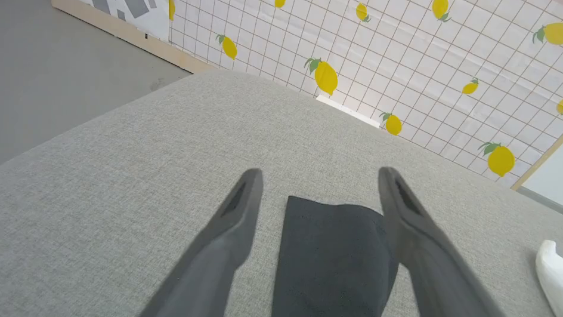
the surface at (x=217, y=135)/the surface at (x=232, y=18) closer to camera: The surface at (x=217, y=135).
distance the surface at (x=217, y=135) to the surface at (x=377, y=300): 21.4 centimetres.
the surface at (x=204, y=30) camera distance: 100.5 centimetres.
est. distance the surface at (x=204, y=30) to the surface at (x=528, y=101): 100.1 centimetres.
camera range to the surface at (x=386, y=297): 20.1 centimetres.
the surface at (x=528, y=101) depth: 72.2 centimetres.
